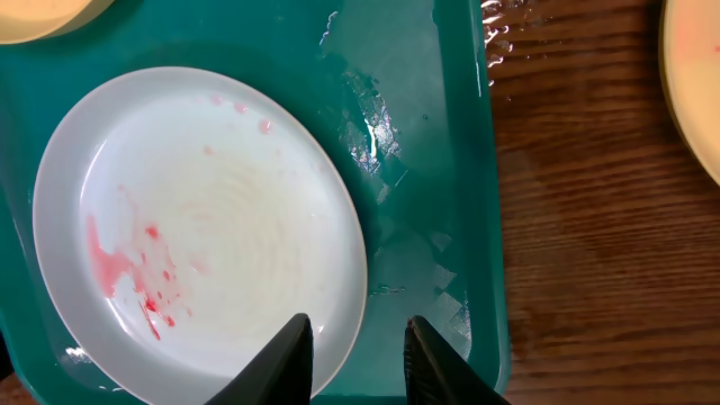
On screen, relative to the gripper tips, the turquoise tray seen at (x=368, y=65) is higher.
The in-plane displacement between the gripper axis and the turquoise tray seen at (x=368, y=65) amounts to 5 millimeters right and 58 millimeters up.
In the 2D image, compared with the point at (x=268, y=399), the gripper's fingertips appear higher.
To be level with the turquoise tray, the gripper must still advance 103 millimeters.
